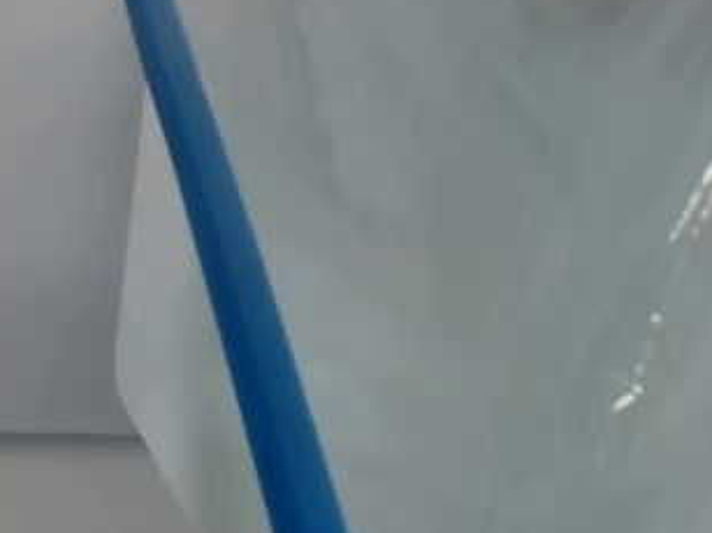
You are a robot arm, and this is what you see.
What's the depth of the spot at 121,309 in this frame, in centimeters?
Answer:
84.2 cm
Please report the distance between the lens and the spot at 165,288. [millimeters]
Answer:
754 mm
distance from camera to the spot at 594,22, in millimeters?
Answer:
366 mm
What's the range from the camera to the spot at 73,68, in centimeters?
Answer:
80.2 cm
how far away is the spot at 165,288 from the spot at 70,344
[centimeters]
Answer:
15.2 cm
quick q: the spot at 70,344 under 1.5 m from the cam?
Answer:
yes
